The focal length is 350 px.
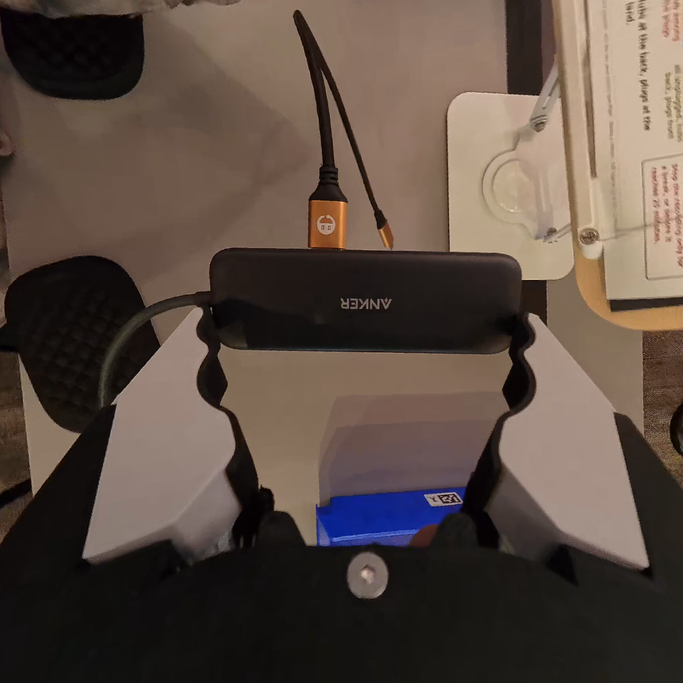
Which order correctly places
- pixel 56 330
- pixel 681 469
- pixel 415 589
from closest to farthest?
1. pixel 415 589
2. pixel 56 330
3. pixel 681 469

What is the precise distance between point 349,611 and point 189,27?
54.2 centimetres

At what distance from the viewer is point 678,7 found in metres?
0.209

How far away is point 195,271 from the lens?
1.337 ft

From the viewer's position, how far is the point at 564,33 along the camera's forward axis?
0.239m

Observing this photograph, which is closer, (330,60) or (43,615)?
(43,615)

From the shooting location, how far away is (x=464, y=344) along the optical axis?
136mm

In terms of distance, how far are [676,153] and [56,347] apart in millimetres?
565

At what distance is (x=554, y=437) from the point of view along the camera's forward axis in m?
0.073

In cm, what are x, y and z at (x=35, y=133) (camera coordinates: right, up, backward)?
(-32.3, 22.2, -39.2)

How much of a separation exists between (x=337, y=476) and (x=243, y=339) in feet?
1.093

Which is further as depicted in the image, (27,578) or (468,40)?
(468,40)

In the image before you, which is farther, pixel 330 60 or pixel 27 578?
pixel 330 60

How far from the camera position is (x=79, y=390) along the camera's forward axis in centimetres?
38.9

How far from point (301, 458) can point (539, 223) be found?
414mm

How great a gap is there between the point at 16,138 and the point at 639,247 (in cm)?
59.6

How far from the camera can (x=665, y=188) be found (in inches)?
8.62

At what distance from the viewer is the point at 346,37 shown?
0.400 meters

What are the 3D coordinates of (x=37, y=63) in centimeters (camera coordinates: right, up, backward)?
(-30.4, 28.1, -37.1)

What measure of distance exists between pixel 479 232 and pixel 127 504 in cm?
44.1

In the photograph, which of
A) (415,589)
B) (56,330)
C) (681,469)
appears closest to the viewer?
(415,589)

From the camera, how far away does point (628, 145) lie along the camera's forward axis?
0.227 meters

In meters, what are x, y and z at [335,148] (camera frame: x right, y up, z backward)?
(-0.004, 0.227, -0.406)
